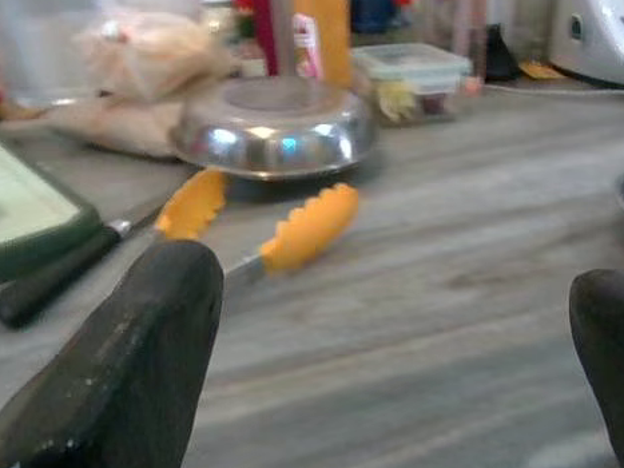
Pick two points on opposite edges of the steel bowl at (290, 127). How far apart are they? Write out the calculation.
True span ≈ 16.5 cm
Endpoints: (171, 134), (373, 123)
Apparent span = √((373 − 171)² + (134 − 123)²) = 202 px
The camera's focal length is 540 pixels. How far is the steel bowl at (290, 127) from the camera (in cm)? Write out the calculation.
Distance from the camera = focal length × true span / apparent span = 540 × 16.5 / 202 = 44.1 cm
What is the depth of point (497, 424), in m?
0.215
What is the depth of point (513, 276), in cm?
30.9
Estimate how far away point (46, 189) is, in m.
0.394
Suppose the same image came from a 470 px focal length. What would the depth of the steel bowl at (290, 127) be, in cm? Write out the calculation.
Distance from the camera = focal length × true span / apparent span = 470 × 16.5 / 202 = 38.4 cm
